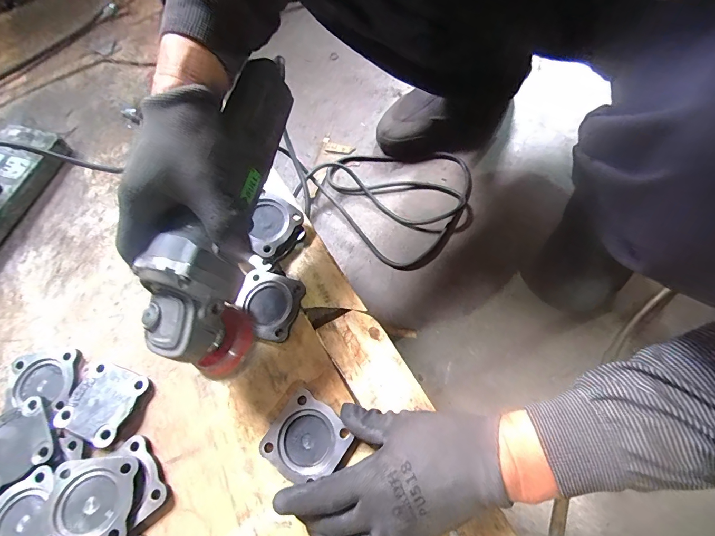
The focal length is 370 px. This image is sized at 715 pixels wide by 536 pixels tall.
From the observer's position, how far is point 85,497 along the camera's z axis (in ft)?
1.071

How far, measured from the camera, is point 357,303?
1.289ft

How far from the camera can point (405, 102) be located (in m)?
0.601

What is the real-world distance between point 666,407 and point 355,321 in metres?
0.251

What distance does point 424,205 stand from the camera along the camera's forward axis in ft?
1.859

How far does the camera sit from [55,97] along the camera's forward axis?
1.821ft

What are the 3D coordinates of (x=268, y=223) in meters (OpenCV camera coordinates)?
(-0.101, -0.050, 0.422)

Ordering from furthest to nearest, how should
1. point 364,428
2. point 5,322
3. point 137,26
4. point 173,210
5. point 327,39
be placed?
point 327,39 > point 137,26 > point 5,322 > point 364,428 > point 173,210

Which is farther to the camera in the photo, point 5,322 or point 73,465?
point 5,322

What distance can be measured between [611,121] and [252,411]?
36.0 cm

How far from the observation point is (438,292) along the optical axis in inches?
20.18

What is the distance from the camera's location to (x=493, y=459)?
0.850ft

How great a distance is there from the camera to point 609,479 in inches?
9.60

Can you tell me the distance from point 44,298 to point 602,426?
0.559 m

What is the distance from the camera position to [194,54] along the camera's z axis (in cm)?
27.3

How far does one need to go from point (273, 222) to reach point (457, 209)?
0.281 metres

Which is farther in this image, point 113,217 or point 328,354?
point 113,217

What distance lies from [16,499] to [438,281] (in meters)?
0.495

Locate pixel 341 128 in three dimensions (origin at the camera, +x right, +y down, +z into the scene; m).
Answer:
(-0.027, -0.240, 0.641)

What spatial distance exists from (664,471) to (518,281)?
0.938 feet

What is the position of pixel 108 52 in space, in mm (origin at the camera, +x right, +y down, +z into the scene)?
(-386, -334, 576)

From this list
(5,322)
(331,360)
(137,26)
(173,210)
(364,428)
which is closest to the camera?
(173,210)

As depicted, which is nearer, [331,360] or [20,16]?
[331,360]
